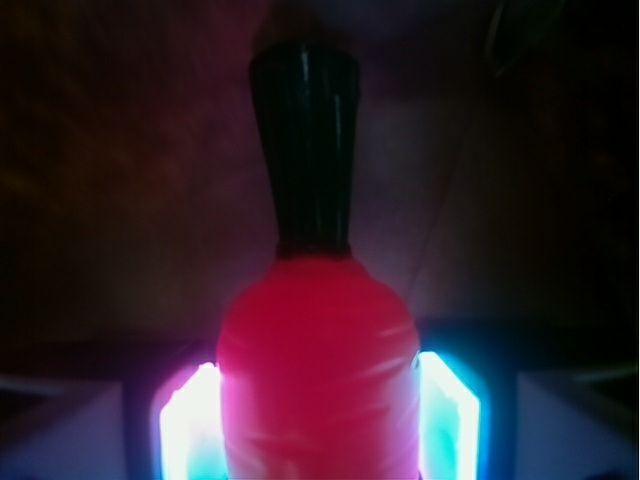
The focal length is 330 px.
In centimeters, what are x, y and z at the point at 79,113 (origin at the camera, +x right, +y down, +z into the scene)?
(-7.0, -4.1, 9.8)

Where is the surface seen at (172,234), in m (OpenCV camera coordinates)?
(-0.043, -0.004, 0.107)

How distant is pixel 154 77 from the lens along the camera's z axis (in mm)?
97

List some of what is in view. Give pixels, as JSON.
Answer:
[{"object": "carrot", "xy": [318, 350]}]

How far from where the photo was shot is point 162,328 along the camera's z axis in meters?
0.112

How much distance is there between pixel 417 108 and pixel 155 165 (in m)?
0.084

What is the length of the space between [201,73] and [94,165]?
4.5cm

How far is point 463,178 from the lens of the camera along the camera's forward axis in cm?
10.4

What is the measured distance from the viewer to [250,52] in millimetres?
94

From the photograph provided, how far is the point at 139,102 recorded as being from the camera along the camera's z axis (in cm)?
9.9

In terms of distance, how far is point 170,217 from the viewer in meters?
0.106

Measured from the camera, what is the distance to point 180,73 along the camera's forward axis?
97 mm

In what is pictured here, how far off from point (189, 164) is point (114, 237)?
0.113ft

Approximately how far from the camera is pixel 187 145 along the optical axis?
0.338 ft
